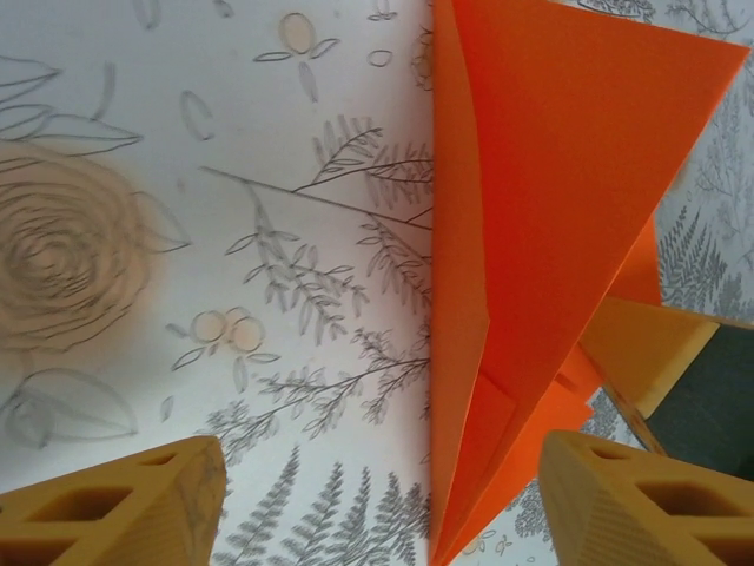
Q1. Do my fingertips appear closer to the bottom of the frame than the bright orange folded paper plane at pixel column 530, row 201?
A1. yes

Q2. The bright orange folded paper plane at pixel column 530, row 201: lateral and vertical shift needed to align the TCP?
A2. 38 mm to the right and 40 mm up

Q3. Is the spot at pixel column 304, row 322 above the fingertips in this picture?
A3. yes

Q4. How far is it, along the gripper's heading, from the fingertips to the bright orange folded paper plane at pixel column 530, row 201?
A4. 47 mm

